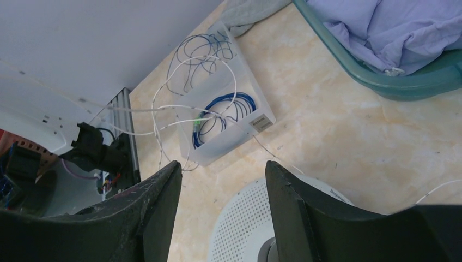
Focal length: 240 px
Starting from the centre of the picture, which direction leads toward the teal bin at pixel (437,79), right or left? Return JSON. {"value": "right"}
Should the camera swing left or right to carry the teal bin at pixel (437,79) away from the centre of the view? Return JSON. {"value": "left"}
